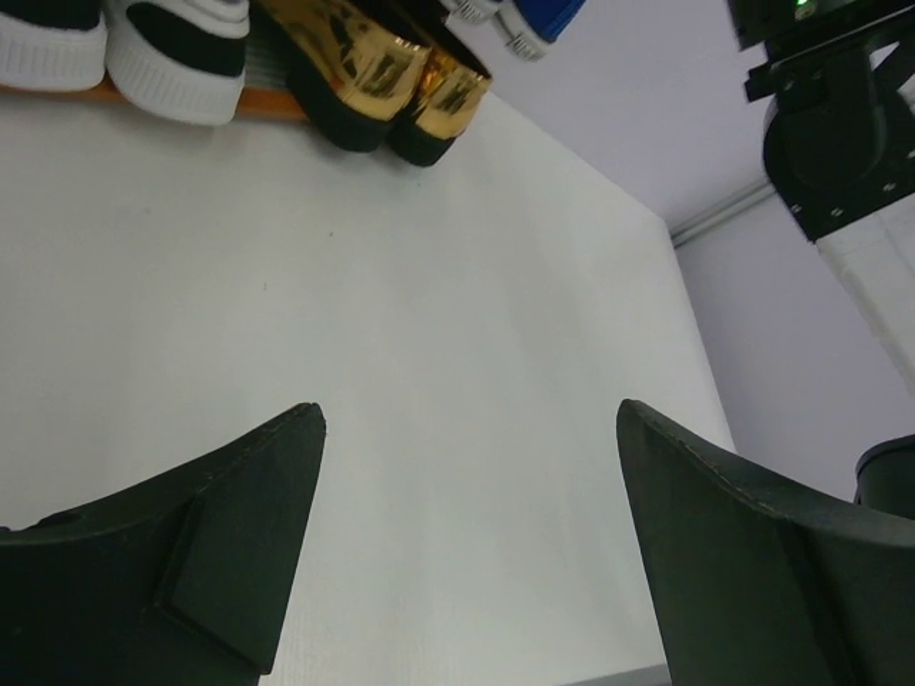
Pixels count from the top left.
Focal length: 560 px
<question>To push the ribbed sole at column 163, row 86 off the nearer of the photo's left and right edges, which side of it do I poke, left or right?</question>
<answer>right</answer>
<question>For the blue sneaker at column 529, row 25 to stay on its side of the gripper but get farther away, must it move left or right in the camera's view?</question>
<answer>right</answer>
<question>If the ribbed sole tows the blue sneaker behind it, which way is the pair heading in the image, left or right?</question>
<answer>left</answer>
